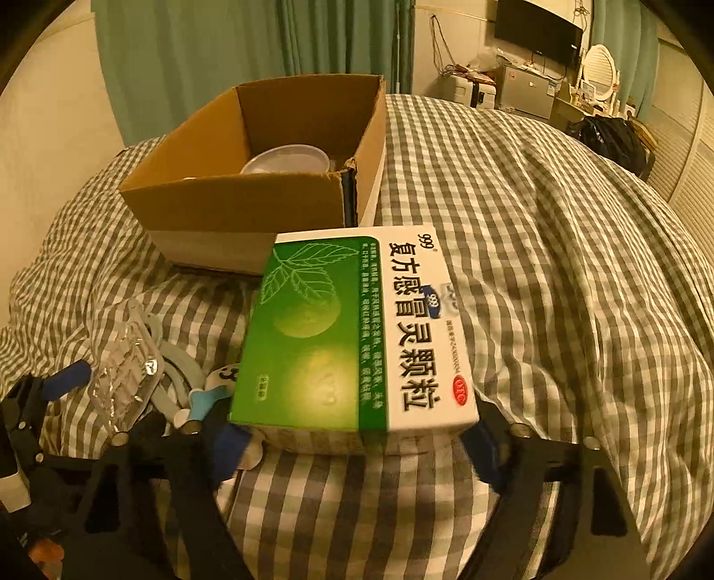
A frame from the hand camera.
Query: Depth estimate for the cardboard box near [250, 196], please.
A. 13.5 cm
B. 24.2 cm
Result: A.
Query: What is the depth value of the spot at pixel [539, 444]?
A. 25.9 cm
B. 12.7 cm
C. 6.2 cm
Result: C.
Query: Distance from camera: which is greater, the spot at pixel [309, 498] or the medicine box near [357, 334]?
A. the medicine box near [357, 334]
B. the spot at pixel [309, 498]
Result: B.
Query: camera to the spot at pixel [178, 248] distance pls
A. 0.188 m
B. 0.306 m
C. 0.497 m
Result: A.
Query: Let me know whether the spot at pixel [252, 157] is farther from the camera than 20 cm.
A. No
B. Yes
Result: B.
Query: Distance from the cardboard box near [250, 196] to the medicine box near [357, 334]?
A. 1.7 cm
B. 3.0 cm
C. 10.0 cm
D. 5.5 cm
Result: C.
